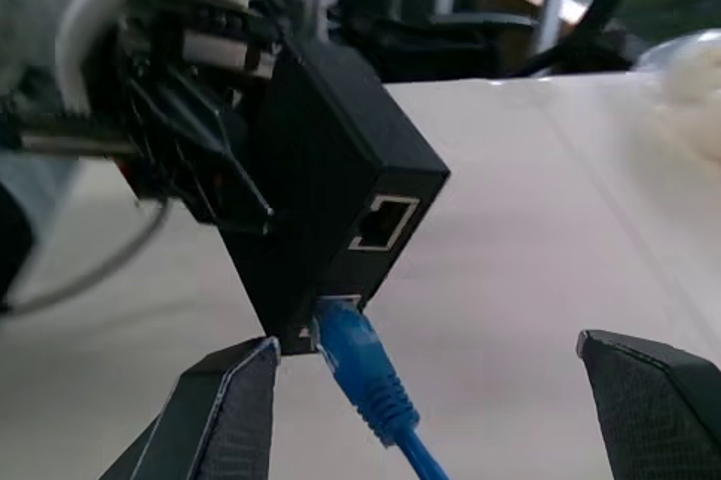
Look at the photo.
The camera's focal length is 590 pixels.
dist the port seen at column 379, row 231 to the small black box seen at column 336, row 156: 0.7 in
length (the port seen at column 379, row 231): 0.5 in
